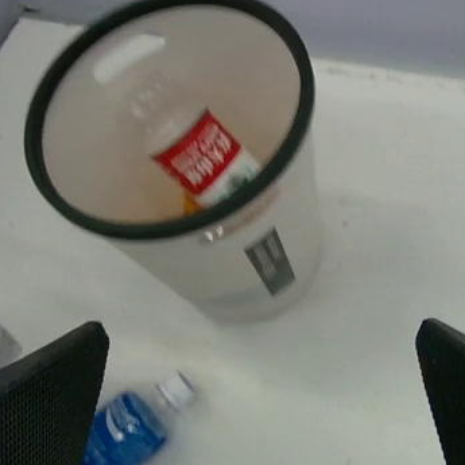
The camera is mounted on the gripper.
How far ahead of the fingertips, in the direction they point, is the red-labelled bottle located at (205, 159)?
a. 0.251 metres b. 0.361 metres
a. 0.251 metres

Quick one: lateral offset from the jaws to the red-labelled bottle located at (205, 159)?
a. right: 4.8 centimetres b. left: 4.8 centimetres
b. left: 4.8 centimetres

